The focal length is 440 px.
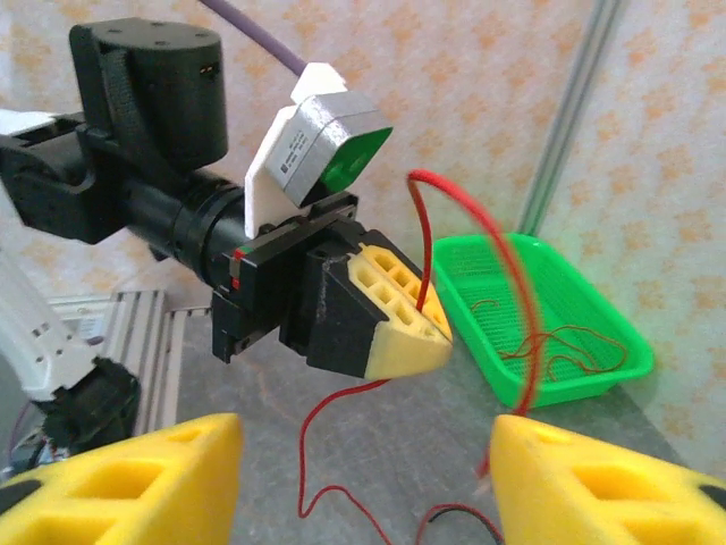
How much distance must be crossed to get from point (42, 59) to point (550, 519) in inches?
29.10

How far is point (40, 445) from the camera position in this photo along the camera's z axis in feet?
1.888

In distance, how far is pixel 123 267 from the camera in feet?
2.538

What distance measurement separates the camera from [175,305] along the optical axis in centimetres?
84.7

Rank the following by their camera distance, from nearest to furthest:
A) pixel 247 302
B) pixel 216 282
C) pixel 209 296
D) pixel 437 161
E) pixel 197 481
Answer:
pixel 197 481 → pixel 247 302 → pixel 216 282 → pixel 437 161 → pixel 209 296

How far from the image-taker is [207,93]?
0.209 metres

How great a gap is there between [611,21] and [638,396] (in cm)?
59.8

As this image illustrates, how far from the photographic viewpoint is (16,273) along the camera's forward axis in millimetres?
433

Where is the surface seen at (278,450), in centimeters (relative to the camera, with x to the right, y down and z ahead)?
(-11.9, 24.2, 59.0)

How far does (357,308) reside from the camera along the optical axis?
0.192 meters

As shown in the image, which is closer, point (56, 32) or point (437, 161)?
point (56, 32)

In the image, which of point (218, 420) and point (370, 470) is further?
point (370, 470)

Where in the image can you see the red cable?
(500, 250)

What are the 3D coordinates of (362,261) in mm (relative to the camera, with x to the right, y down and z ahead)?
(-2, -3, 208)

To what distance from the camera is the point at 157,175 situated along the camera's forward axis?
22.6 cm

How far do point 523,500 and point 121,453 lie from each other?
0.068 metres

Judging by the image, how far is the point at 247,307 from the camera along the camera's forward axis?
19.3 cm

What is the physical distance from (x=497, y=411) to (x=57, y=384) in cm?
57.1
